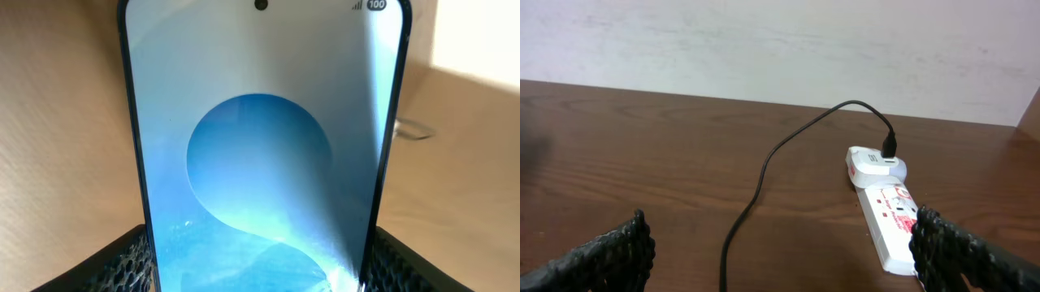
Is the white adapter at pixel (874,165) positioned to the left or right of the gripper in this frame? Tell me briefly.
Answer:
Right, as far as I can tell.
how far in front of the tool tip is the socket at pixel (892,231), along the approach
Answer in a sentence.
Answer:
The socket at pixel (892,231) is 0.149 m ahead.
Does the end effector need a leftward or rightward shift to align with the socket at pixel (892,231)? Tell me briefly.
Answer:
Right!
